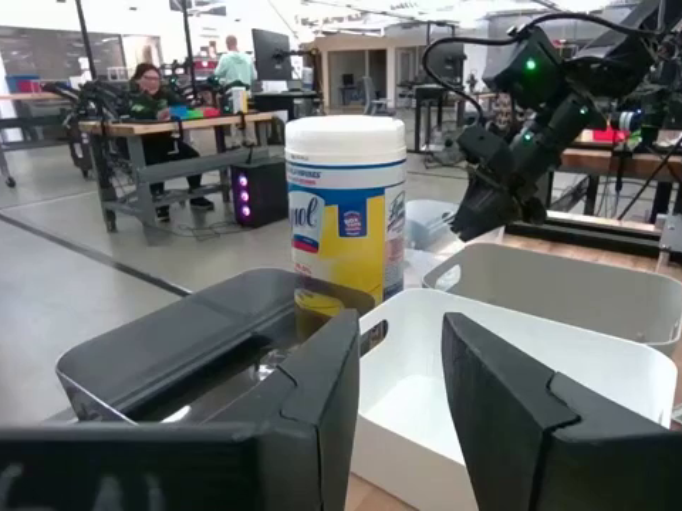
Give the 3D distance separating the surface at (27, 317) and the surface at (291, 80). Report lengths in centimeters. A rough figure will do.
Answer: About 267 cm.
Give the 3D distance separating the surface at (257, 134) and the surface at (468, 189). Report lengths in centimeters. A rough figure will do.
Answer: About 336 cm.
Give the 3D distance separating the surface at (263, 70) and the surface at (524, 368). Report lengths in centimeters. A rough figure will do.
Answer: About 392 cm.
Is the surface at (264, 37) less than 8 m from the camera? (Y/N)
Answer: Y.
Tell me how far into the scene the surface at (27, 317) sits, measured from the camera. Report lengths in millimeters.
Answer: About 2282 mm.
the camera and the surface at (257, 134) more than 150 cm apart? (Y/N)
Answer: Y.
